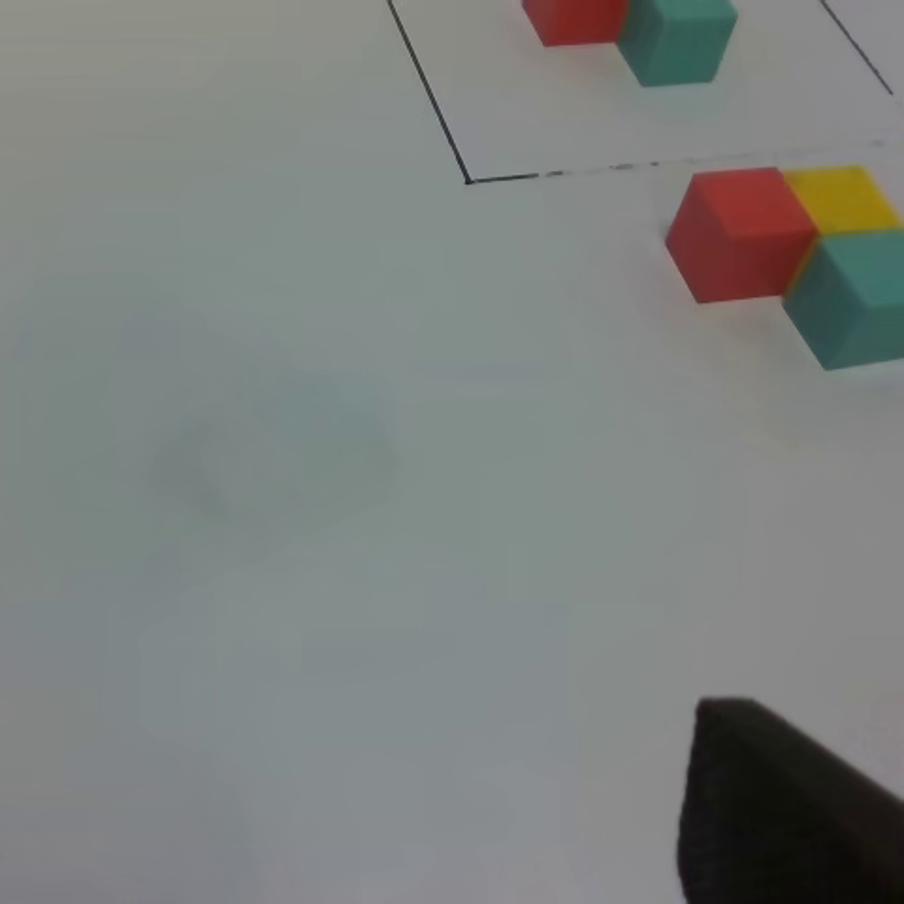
What's the red block at 742,234's width?
Options: 6.2 cm | 12.4 cm
-> 6.2 cm
What distance separates the yellow cube at 842,198 from the camera?
Options: 48.5 cm | 99.1 cm
-> 48.5 cm
